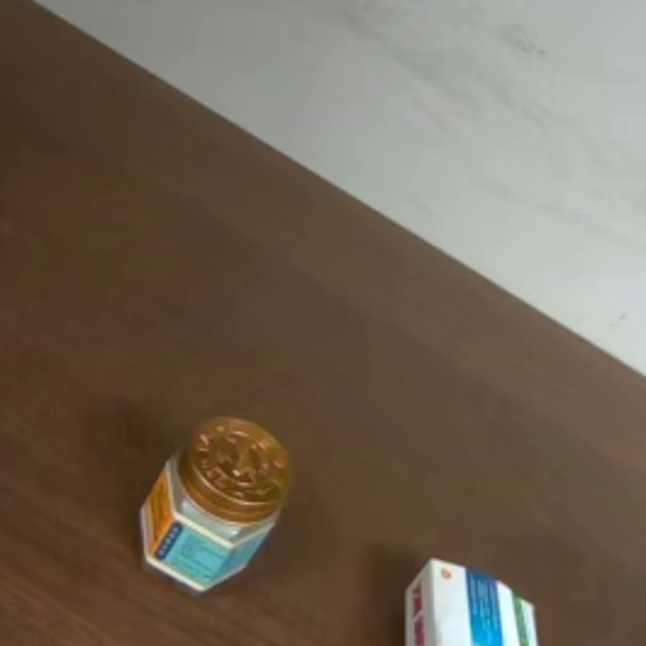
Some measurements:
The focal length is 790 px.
Is the small gold-lidded jar too wide to go between the gripper's fingers at their full opening of 96 mm?
A: No
B: Yes
Answer: A: No
Keeping the camera still, which direction would the small gold-lidded jar have to move to be centred left-to-right in the image? Choose left or right.
A: right
B: left
Answer: A: right
